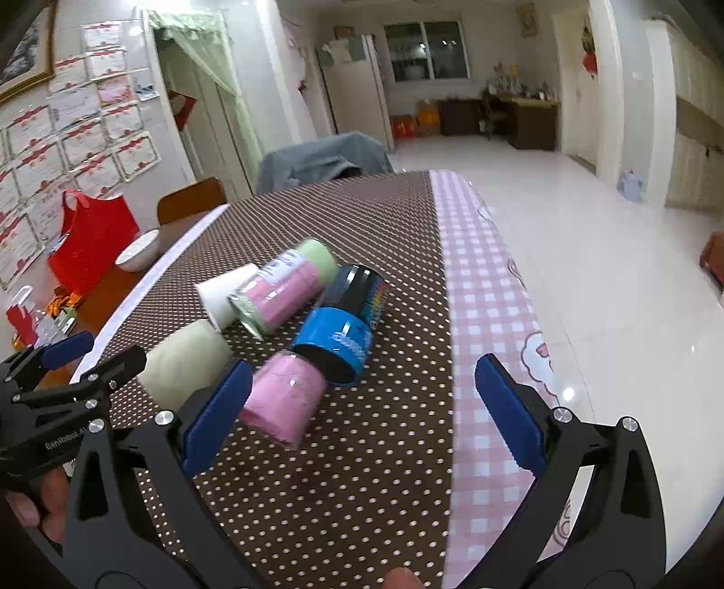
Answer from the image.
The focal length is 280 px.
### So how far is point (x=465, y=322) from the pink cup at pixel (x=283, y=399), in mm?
about 196 mm

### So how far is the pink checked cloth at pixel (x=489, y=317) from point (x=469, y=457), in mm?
about 153 mm

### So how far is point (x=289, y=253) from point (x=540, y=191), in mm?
about 2498 mm

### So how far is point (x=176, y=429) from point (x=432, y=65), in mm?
about 5228 mm

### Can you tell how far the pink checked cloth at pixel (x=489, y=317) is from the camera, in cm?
about 27.9 cm

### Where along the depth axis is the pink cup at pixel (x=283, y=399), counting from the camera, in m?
about 0.191 m

